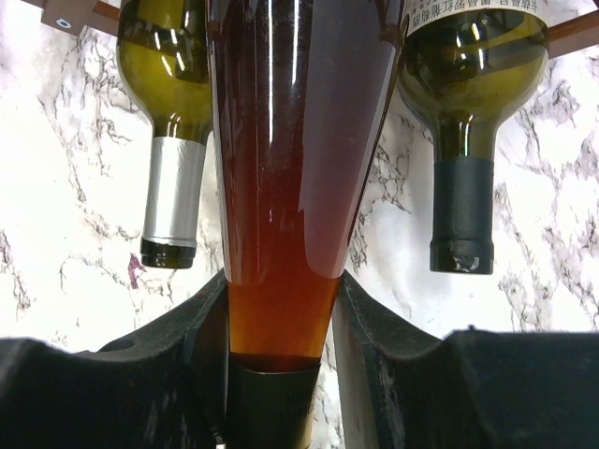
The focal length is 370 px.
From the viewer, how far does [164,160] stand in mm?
191

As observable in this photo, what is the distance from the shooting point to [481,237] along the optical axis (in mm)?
173

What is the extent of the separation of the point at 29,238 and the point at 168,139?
7.52 inches

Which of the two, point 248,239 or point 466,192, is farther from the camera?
point 466,192

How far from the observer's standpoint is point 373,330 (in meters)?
0.08

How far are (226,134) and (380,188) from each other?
0.18 meters

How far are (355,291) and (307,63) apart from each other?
6.7cm

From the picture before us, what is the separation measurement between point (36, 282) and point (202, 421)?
0.28 metres

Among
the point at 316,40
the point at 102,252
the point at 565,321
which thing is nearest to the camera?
the point at 316,40

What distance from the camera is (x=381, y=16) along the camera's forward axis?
10.1 cm

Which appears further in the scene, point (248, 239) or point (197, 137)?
point (197, 137)

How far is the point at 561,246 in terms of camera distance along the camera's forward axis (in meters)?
0.26

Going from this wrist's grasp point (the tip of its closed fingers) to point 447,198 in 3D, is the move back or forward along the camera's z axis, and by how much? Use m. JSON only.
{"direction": "forward", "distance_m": 0.030}

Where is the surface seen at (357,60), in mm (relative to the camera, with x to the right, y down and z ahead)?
(15, -46, 101)

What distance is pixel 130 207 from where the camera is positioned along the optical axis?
11.36 inches

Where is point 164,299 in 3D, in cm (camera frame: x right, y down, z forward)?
(-10.6, 5.5, 27.9)

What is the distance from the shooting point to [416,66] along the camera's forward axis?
190 mm

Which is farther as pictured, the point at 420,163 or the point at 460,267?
the point at 420,163

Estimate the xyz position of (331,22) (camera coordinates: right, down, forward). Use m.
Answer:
(0.008, -0.054, 0.097)

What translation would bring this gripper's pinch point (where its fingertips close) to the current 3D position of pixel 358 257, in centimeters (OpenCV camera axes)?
(4.7, 0.3, 12.0)

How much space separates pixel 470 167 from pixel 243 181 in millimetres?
123

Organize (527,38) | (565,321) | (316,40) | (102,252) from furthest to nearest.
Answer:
(102,252)
(565,321)
(527,38)
(316,40)

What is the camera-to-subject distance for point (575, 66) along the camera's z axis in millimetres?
267

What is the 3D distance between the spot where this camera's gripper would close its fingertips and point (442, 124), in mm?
113

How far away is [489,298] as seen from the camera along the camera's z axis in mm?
258

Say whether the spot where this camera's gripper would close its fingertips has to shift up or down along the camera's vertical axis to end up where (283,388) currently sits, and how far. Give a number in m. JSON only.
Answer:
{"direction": "down", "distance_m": 0.032}

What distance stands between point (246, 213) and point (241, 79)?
3.7 cm
